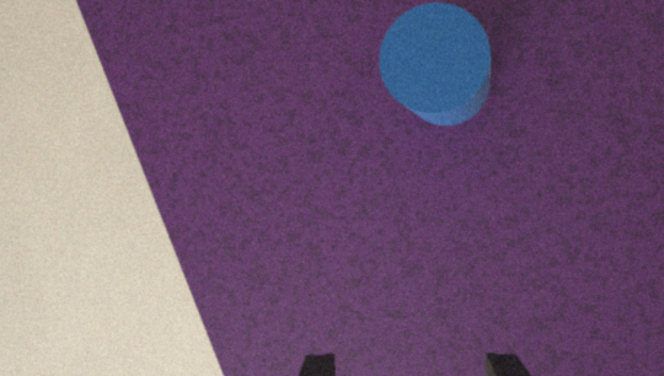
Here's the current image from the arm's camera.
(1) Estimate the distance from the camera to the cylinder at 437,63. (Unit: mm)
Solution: 170 mm
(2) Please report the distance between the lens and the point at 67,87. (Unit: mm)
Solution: 267 mm
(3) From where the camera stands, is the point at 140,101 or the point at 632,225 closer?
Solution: The point at 632,225
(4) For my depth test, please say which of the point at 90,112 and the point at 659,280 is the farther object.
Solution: The point at 90,112
